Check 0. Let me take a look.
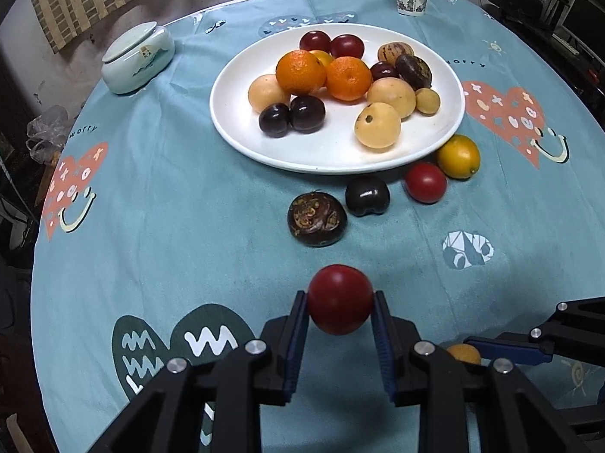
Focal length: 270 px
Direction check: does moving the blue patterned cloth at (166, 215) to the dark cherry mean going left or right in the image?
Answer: right
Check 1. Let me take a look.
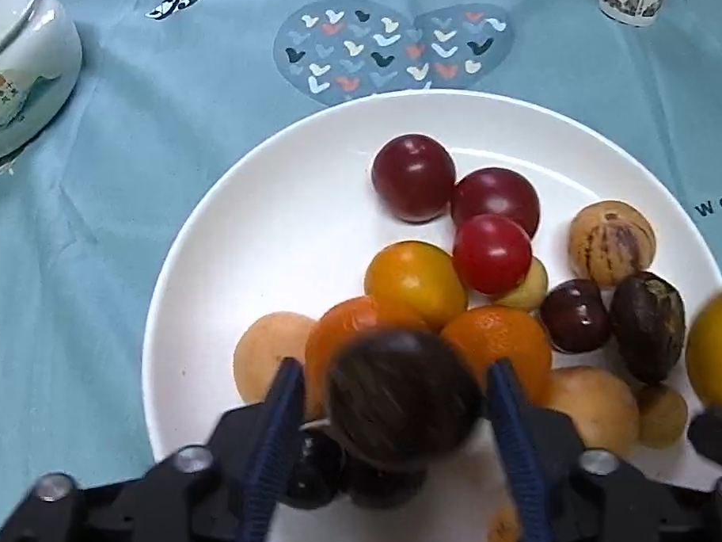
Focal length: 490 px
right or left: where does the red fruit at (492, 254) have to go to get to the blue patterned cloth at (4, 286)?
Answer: left
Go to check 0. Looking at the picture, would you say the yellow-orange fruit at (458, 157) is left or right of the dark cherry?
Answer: right
